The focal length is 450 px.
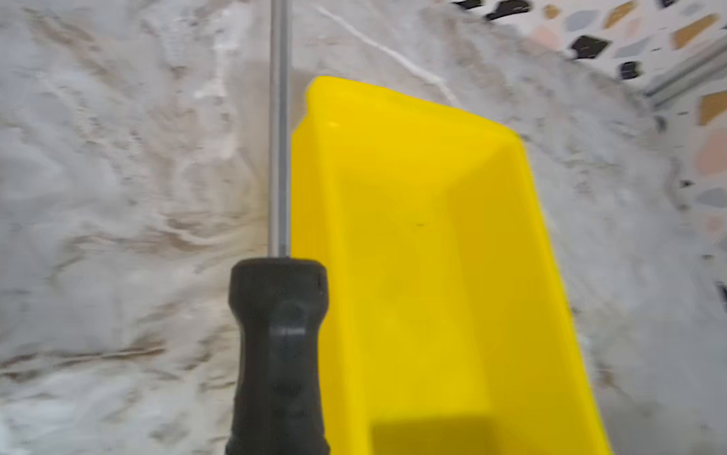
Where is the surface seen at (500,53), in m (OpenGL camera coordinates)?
(0.141, 0.175, -0.536)

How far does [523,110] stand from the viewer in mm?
519

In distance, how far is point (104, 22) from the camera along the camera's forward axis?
27.7 centimetres

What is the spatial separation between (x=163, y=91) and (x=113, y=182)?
0.072 m

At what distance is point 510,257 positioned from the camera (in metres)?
0.348

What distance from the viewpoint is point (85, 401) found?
0.200 m

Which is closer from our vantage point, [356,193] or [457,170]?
[356,193]

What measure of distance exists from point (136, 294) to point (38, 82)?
13.1 cm

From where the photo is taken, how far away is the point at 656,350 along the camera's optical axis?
497 millimetres

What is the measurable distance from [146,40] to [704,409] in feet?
1.944

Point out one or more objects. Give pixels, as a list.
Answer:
- screwdriver [278,370]

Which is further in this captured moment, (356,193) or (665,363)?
(665,363)

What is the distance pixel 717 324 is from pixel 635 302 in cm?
15.5

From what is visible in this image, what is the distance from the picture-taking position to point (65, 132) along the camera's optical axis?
238 mm

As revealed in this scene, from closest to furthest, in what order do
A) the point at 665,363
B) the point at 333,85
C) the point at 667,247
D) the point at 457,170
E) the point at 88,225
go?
the point at 88,225, the point at 333,85, the point at 457,170, the point at 665,363, the point at 667,247

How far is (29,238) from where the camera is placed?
20.9cm

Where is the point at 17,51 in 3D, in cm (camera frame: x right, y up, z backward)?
(-20.3, 9.7, -23.8)

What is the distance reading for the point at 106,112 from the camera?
0.841 feet
